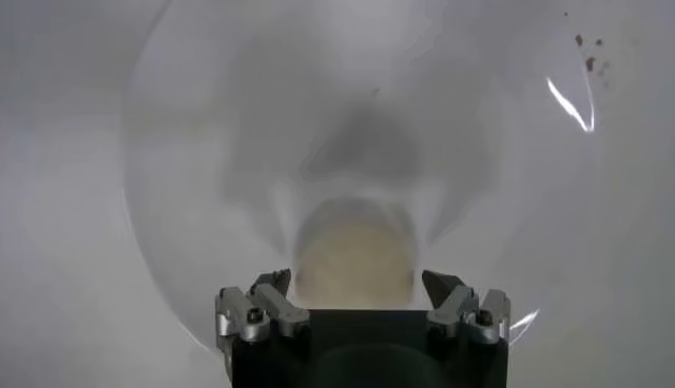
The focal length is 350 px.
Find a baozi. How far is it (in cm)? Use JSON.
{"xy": [352, 256], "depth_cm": 24.5}
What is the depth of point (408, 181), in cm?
25.2
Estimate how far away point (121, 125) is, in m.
0.23
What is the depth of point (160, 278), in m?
0.23
